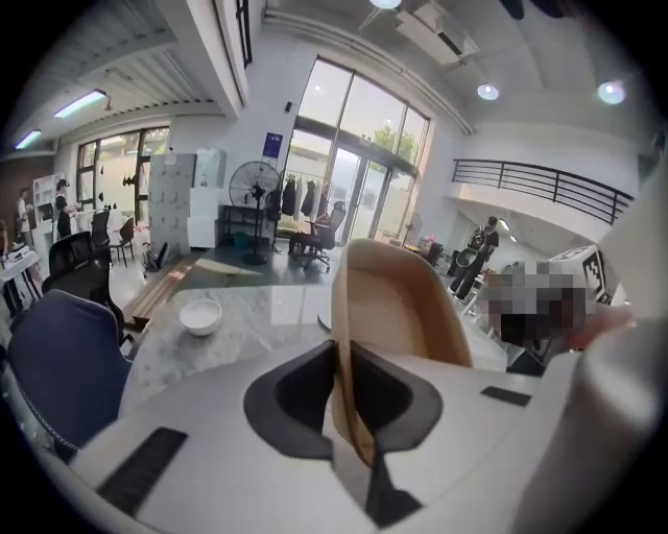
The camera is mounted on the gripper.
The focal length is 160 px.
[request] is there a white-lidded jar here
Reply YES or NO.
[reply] NO
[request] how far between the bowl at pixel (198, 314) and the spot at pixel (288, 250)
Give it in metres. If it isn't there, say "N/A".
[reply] 2.9
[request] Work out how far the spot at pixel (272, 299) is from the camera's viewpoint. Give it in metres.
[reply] 0.5
